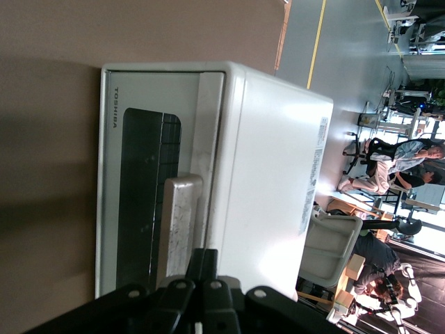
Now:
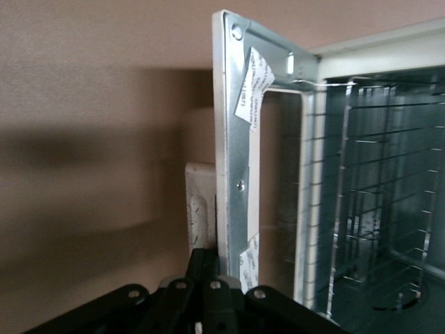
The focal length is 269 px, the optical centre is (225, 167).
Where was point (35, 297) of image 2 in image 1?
out of view
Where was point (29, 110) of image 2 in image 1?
out of view
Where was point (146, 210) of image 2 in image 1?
out of view
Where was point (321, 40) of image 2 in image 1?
[140, 56]
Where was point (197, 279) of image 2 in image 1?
on the gripper
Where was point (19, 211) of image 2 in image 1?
out of view
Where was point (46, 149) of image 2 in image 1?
out of view
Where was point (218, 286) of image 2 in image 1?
on the gripper
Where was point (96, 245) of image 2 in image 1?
out of view
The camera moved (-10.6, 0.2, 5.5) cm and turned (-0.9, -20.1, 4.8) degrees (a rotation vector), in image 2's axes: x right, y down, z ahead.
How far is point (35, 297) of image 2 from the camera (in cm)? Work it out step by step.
Same point in image 1: out of view, so can't triangulate
Depth by eye: about 19.2 cm
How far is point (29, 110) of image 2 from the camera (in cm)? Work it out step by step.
Same point in image 1: out of view, so can't triangulate
Depth by eye: about 17.2 cm
